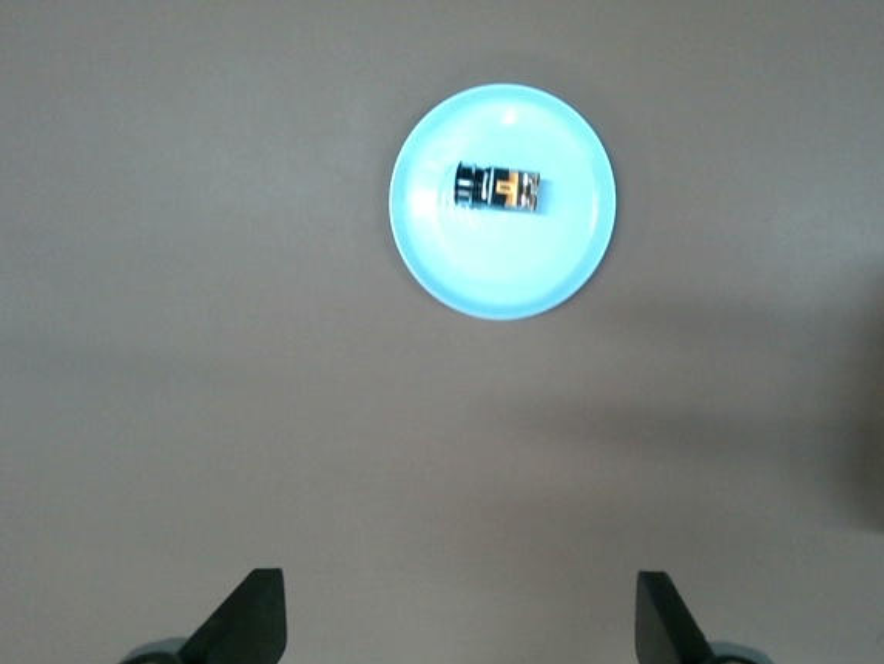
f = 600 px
Operator: What depth does the camera see the blue plate at, in millimeters? No need to be exact.
Robot: 512
Operator: With the gripper opened to 400 mm, will the blue plate fit between the fingers? (yes/no)
Robot: yes
Operator: Work out how far the switch is from the camera's viewpoint. (Unit: millimeters) No need to be exact.
Robot: 468
